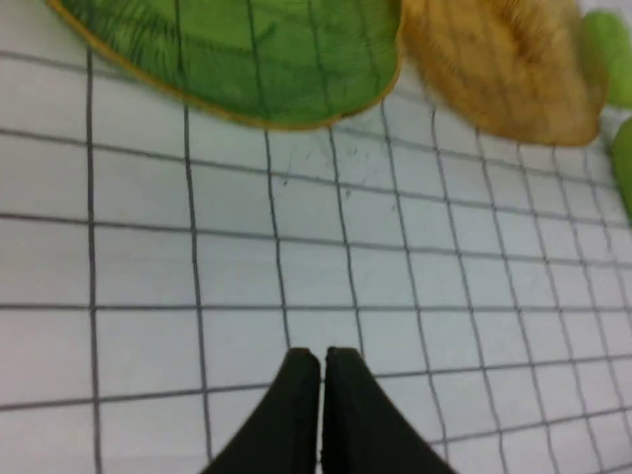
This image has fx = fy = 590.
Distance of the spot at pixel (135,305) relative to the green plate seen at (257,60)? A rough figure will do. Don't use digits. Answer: seventeen centimetres
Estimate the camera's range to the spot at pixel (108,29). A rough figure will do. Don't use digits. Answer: thirty centimetres
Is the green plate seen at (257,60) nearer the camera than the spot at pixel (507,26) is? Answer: yes
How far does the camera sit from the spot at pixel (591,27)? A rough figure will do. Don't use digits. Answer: fifty-five centimetres
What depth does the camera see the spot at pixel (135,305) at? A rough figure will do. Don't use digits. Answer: twenty-seven centimetres
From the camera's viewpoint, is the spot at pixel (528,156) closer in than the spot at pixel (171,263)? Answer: no
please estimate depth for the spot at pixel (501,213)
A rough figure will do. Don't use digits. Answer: forty-six centimetres
